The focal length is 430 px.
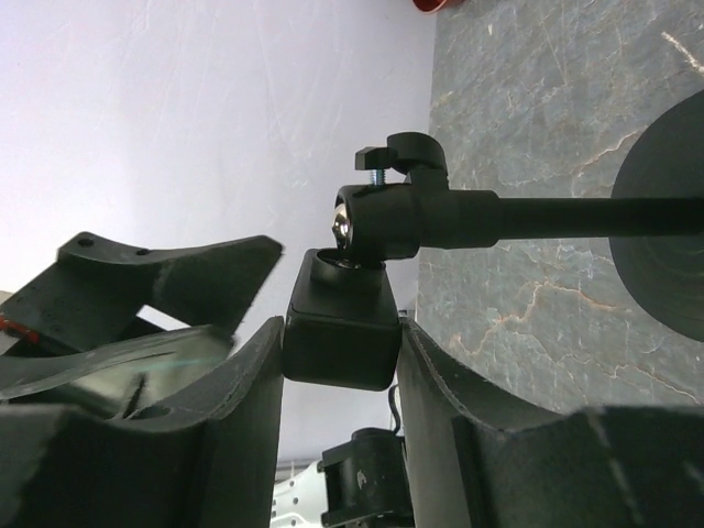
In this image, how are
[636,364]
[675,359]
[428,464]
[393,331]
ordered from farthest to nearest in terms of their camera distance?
1. [636,364]
2. [675,359]
3. [393,331]
4. [428,464]

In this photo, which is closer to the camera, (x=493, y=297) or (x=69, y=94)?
(x=493, y=297)

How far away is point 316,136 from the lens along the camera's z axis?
1.999ft

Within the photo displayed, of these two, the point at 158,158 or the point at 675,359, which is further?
the point at 158,158

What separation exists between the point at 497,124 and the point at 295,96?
311 millimetres

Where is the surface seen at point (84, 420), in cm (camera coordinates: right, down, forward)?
(-2.3, 1.3, 3.6)

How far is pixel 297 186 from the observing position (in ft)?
2.055

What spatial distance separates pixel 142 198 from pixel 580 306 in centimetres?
55.5

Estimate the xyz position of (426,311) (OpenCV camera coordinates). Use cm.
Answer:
(10.3, 6.4, 58.5)

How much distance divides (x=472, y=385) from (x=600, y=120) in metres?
0.246

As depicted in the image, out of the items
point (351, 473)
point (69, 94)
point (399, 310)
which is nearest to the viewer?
point (351, 473)

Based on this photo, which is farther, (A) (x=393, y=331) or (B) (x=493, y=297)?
(B) (x=493, y=297)

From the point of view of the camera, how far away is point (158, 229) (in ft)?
2.011

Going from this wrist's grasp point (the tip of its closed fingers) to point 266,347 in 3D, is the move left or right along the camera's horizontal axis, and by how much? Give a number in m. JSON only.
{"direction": "left", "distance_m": 0.020}

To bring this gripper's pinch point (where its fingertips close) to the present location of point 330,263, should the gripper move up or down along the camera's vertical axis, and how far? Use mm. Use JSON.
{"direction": "up", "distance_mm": 21}

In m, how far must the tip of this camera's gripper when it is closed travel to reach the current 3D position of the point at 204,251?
0.092

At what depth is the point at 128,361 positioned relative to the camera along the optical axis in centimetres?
14.8

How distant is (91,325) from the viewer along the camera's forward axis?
20.9 cm

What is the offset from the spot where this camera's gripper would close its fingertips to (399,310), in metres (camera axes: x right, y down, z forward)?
(0.085, 0.056, 0.567)

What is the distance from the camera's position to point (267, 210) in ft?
2.067

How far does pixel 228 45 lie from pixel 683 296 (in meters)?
0.569

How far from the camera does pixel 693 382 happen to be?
0.678 ft

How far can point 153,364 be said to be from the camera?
147 millimetres

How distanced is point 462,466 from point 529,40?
364 mm

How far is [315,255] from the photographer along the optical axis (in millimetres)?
156

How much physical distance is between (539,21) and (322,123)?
1.111 feet

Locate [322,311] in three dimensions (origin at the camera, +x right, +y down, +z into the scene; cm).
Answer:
(-0.8, 1.4, 13.0)
